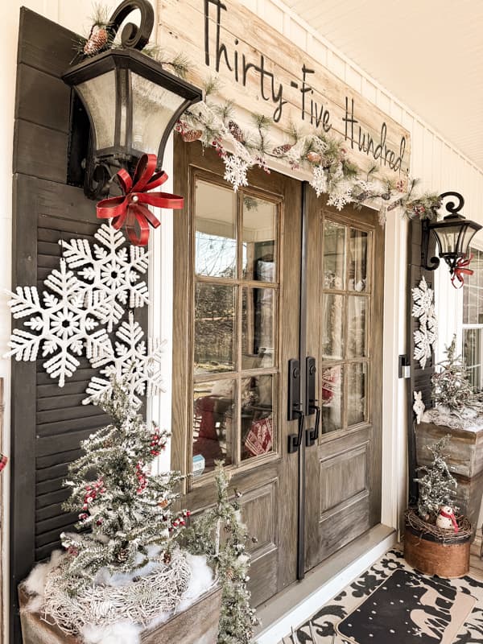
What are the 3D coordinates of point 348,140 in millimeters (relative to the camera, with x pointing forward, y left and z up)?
(2377, -566, 956)

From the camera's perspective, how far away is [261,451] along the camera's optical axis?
7.01 ft

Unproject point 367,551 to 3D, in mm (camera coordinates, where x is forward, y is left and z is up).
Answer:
(2691, -751, -1370)

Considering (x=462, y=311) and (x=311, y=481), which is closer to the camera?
(x=311, y=481)

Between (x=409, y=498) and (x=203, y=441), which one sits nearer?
(x=203, y=441)

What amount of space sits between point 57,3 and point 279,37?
102 cm

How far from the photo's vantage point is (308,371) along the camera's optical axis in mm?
2371

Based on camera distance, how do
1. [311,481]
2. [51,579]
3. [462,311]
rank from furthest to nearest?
[462,311] > [311,481] > [51,579]

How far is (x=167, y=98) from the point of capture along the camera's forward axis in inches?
46.4

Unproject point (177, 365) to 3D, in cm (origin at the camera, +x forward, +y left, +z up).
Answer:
(171, 24, -17)

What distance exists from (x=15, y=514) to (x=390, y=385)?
2367 millimetres

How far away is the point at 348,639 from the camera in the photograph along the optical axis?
2045 mm

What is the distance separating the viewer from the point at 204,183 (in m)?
1.87

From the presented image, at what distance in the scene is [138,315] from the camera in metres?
1.45

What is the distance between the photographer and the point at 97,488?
1.10 metres

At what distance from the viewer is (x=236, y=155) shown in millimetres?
1691

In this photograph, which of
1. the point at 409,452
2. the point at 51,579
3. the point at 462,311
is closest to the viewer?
the point at 51,579

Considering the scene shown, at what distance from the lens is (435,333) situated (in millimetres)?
3225

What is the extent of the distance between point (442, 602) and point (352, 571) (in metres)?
0.46

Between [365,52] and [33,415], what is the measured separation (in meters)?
2.37

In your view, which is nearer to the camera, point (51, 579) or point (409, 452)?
point (51, 579)

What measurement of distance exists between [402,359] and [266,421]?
1.23 meters

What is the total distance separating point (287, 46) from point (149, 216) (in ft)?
4.37
